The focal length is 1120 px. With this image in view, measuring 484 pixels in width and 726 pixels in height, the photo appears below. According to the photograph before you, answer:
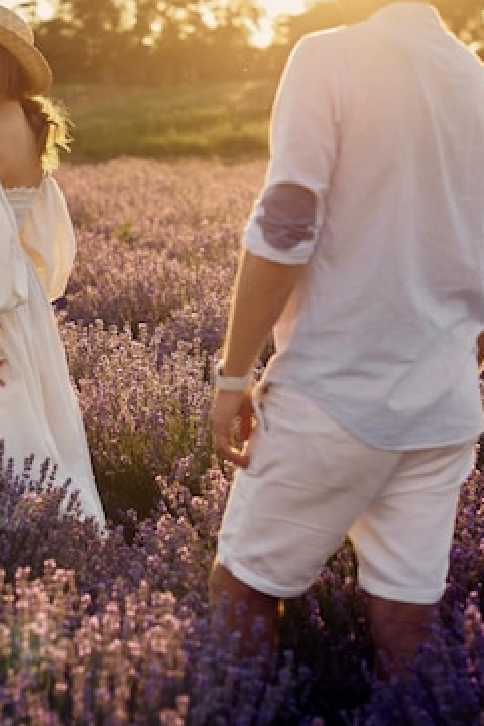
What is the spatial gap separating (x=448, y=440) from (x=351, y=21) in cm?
79

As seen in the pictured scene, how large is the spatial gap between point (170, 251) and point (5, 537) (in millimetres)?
5380

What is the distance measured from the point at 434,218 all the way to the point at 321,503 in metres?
0.55

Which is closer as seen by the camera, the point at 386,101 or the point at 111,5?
the point at 386,101

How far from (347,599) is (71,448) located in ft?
4.17

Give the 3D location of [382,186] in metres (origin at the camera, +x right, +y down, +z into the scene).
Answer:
(0.25, -0.31, 1.97)

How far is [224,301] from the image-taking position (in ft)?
19.0

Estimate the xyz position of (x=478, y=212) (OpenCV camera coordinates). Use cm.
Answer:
(44, -28, 210)

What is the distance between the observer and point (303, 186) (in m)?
1.90

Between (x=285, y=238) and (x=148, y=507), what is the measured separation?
1942mm

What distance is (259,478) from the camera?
2082 mm

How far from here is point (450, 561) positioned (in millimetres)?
2817

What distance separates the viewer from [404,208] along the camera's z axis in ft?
6.51

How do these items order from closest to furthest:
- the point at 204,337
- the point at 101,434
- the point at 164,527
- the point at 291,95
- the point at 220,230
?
the point at 291,95 < the point at 164,527 < the point at 101,434 < the point at 204,337 < the point at 220,230

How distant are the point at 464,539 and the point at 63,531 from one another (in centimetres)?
101

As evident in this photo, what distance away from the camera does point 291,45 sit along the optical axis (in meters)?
2.29

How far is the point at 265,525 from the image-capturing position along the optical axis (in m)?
2.10

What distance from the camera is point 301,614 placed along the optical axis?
8.57 ft

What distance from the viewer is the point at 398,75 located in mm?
1927

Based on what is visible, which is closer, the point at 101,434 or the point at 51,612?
the point at 51,612

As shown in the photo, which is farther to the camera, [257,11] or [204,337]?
[257,11]

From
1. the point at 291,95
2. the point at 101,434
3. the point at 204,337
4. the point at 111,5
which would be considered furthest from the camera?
the point at 111,5

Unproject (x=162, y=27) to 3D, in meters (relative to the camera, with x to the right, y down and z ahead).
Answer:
(-3.60, -15.29, 50.21)
